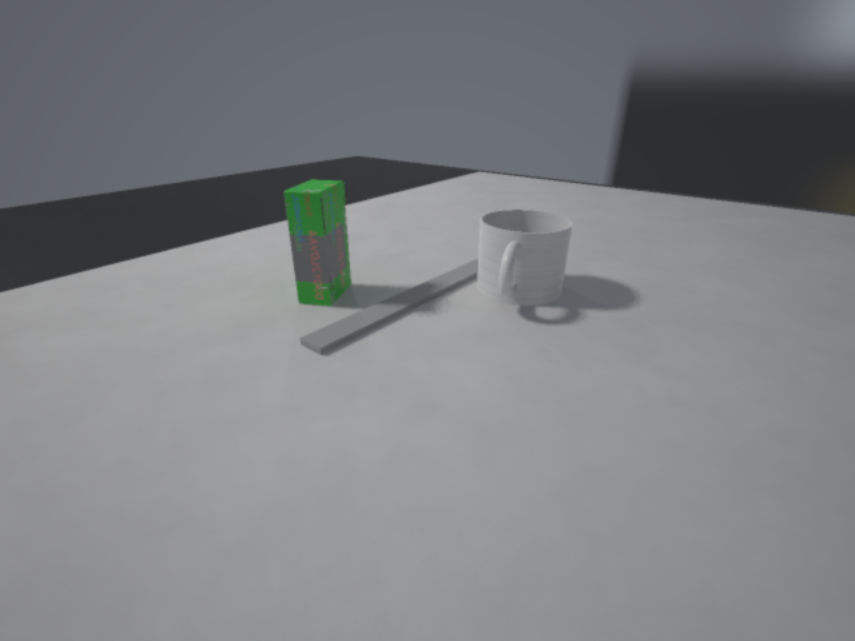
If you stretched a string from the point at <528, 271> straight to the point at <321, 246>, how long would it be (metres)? 0.165 meters
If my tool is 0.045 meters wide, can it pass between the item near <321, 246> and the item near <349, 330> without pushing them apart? no
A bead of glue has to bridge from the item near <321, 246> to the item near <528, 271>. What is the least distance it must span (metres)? 0.114 meters
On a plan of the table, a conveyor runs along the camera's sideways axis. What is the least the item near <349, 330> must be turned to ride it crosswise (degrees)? 40°
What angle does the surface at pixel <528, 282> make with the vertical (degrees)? 1°
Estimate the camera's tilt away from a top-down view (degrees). 63°
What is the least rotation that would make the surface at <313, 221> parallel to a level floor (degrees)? 90°
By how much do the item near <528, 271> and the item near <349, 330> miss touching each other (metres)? 0.006 meters
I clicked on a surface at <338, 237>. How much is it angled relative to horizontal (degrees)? 90°
